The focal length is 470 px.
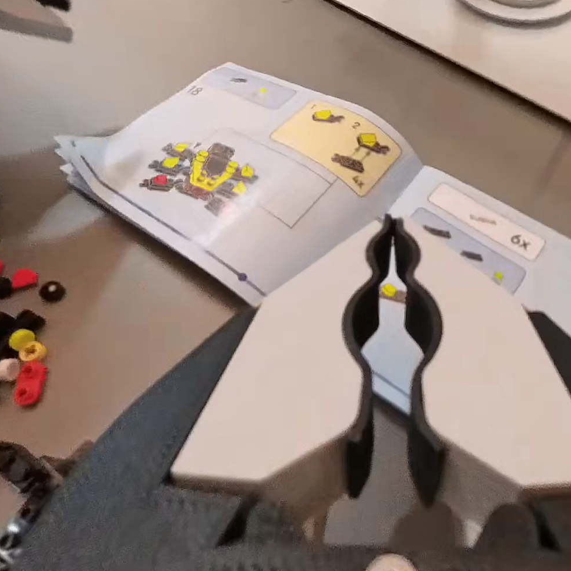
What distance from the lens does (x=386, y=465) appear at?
16.1 centimetres

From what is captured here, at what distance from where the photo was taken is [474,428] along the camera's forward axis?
6.7 cm

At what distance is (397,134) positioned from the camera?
8.10 inches

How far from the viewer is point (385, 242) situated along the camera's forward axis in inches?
4.75

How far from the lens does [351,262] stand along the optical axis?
108 mm

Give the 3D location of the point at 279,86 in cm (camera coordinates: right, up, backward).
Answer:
(0.1, 9.9, -23.4)

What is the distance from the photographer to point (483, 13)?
246mm

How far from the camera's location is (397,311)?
0.583 feet

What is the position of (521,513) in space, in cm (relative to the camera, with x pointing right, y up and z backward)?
(3.0, -2.9, -5.5)

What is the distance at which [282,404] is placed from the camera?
7.8 cm

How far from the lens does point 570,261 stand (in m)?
0.175
